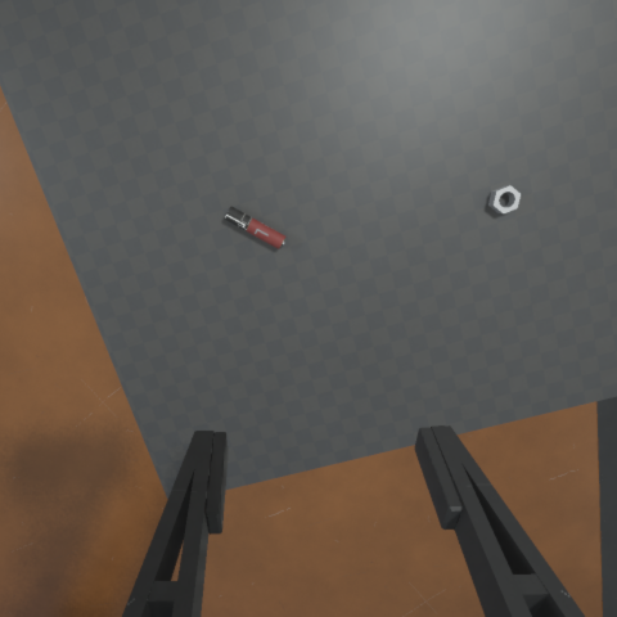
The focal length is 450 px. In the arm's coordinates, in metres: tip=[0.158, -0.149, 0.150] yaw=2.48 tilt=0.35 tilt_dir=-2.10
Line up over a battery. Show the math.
Battery: at (255, 228)
Going straight down, the gripper lands at: (298, 262)
Error right in the picture ≈ -0.030 m
Error up in the picture ≈ 0.025 m
Picture right, in the arm's axes = (cos(yaw), sin(yaw)) = (cos(2.48), sin(2.48)) = (-0.789, 0.614)
Picture up, in the arm's axes = (-sin(yaw), cos(yaw)) = (-0.614, -0.789)
Move = error right × picture right + error up × picture up = -0.030 × (-0.789, 0.614) + 0.025 × (-0.614, -0.789) = (0.008, -0.038) m
Goal = tip + move = (0.158, -0.149) + (0.008, -0.038) = (0.166, -0.187) m
Distance to move = √(0.008² + (-0.038)²) = 0.039 m
Already lined up (within 0.02 m)? 0.039 ≥ 0.02, so no
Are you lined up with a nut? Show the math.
Nut: at (512, 199)
Going straight down, the gripper lands at: (298, 262)
Error right in the picture ≈ 0.145 m
Error up in the picture ≈ 0.040 m
Picture right, in the arm's axes = (cos(yaw), sin(yaw)) = (cos(2.48), sin(2.48)) = (-0.789, 0.614)
Picture up, in the arm's axes = (-sin(yaw), cos(yaw)) = (-0.614, -0.789)
Move = error right × picture right + error up × picture up = 0.145 × (-0.789, 0.614) + 0.040 × (-0.614, -0.789) = (-0.139, 0.057) m
Goal = tip + move = (0.158, -0.149) + (-0.139, 0.057) = (0.019, -0.092) m
Distance to move = √((-0.139)² + 0.057²) = 0.150 m
Lined up (within 0.02 m)? 0.150 ≥ 0.02, so no
